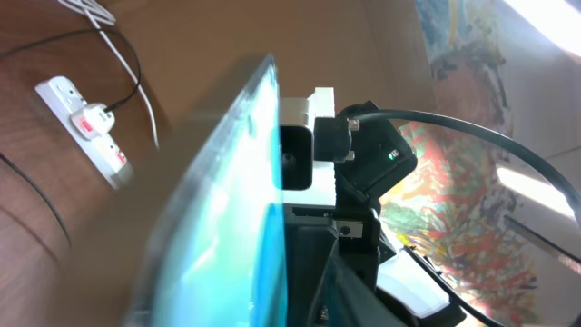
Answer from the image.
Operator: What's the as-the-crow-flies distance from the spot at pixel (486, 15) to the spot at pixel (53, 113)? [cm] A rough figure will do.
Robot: approximately 282 cm
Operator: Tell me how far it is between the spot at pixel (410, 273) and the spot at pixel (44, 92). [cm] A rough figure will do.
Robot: approximately 57 cm
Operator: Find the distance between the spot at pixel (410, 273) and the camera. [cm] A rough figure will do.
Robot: approximately 34 cm
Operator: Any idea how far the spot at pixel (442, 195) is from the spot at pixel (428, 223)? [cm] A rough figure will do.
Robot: approximately 28 cm
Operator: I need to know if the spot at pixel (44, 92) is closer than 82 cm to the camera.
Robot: yes
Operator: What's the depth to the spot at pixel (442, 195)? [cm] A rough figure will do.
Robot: approximately 255 cm
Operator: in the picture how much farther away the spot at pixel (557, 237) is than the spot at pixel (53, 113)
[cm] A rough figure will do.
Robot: approximately 194 cm
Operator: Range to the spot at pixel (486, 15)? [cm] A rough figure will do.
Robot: approximately 226 cm
